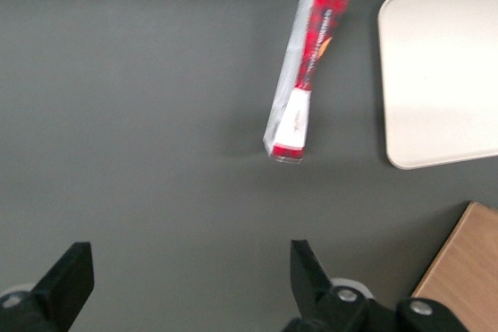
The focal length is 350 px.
<question>Estimate the left/right move needed to align the gripper with the red cookie box at 302,80. Tell me briefly.</question>
<answer>Close to 11.9 cm right.</answer>
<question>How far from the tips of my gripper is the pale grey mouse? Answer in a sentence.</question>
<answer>I can't find the pale grey mouse in this picture.</answer>
